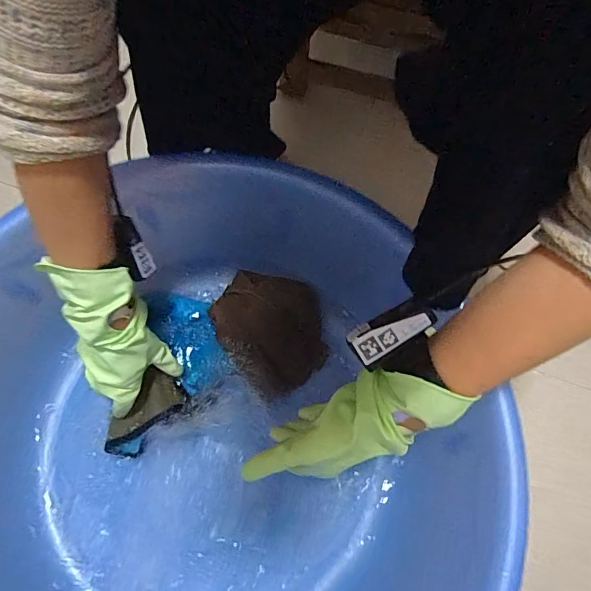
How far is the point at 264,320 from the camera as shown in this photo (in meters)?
0.599

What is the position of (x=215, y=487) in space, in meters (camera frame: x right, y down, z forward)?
(-0.103, 0.247, 0.545)

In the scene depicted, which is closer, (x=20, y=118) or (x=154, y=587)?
(x=20, y=118)

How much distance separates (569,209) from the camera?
27.3 centimetres

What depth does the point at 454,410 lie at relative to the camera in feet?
1.073

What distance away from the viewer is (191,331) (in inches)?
22.95

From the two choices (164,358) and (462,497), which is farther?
(164,358)

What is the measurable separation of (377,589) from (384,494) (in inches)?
4.05

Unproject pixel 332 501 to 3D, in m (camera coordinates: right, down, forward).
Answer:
(0.047, 0.262, 0.538)

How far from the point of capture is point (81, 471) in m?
0.547

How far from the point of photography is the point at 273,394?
0.574 meters

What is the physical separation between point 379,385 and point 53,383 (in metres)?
0.474

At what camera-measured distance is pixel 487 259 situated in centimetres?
45.1

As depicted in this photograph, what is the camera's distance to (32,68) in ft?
0.867

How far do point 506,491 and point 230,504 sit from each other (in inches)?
12.90

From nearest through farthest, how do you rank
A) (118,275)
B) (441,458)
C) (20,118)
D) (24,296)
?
(20,118), (118,275), (441,458), (24,296)

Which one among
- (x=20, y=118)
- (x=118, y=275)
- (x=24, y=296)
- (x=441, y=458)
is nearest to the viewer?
(x=20, y=118)

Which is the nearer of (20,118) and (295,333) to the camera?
(20,118)

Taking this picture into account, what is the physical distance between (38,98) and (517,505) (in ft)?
1.612

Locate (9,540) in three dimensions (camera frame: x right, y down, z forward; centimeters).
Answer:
(-33.7, 28.8, 49.8)

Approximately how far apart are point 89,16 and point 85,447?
500mm

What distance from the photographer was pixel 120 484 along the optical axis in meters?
0.547

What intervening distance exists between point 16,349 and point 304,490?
0.410 metres
